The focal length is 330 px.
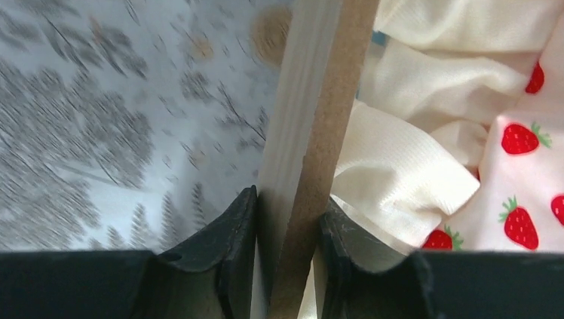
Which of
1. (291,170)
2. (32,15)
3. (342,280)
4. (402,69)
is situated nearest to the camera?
(342,280)

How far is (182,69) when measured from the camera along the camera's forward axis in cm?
19.3

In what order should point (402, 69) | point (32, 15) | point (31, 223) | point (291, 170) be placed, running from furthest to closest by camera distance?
1. point (402, 69)
2. point (31, 223)
3. point (32, 15)
4. point (291, 170)

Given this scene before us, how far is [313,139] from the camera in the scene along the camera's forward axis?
0.10 meters

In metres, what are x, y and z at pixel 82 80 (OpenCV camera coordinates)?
(-0.104, -0.042, 0.172)

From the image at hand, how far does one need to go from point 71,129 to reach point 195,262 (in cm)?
14.9

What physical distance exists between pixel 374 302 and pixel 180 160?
0.586ft

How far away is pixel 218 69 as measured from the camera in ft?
0.66

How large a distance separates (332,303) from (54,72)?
174mm

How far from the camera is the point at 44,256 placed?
0.113 ft

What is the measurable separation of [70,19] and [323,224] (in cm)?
16.1

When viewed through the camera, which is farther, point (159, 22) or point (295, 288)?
point (159, 22)

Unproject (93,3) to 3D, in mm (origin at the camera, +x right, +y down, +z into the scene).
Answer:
(-95, -79, 165)

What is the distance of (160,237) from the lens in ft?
0.71

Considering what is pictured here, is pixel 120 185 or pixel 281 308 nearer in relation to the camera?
pixel 281 308

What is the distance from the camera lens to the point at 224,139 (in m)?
0.22

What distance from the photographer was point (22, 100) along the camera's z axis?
0.16 metres

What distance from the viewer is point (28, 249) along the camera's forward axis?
184mm

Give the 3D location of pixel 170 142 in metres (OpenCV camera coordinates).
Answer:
(-0.068, -0.010, 0.202)

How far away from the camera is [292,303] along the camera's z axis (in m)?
0.12

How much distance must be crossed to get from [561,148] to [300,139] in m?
0.18

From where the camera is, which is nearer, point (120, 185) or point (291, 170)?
point (291, 170)

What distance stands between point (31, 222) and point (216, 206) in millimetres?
103
